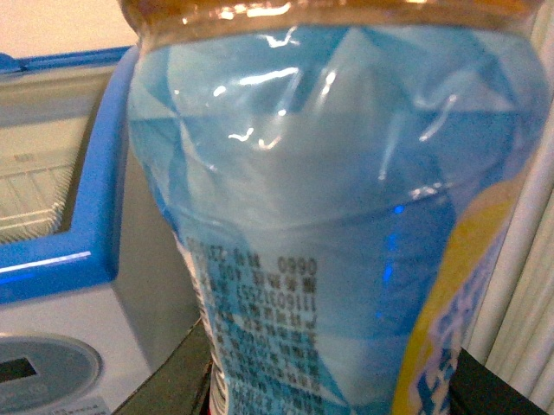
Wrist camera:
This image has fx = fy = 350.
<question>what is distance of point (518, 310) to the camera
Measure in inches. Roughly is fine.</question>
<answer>Approximately 17 inches.</answer>
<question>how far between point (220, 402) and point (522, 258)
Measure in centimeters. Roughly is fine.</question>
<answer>Approximately 45 centimeters.</answer>
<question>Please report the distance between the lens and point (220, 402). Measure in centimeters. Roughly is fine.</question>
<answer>Approximately 7 centimeters.</answer>
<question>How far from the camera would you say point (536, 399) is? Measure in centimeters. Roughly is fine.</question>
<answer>Approximately 42 centimeters.</answer>
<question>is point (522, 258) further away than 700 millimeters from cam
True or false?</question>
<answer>False.</answer>
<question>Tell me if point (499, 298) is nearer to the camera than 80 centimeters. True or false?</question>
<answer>True.</answer>
